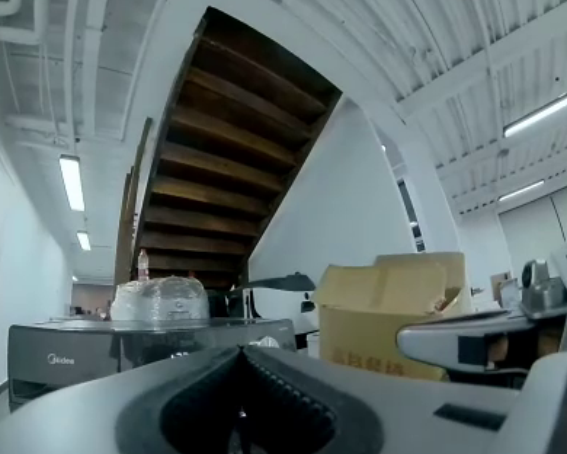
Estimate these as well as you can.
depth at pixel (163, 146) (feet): 4
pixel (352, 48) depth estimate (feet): 5
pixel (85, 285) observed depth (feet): 10
